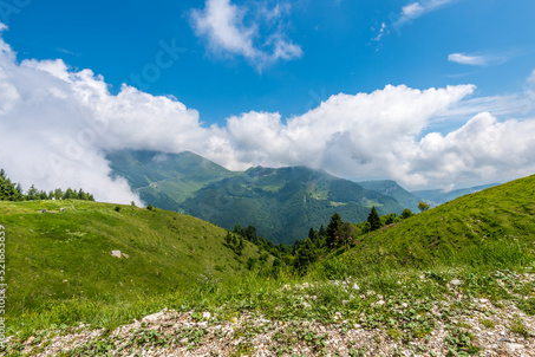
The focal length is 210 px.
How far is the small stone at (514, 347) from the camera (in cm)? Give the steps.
Edges: (505, 345), (524, 346)
True size ≈ 36.6 cm
Apparent size = √((524 − 505)² + (346 − 345)²) = 19 px
Distance from the camera = focal length × true size / apparent size = 210 × 36.6 / 19 = 404.5 cm
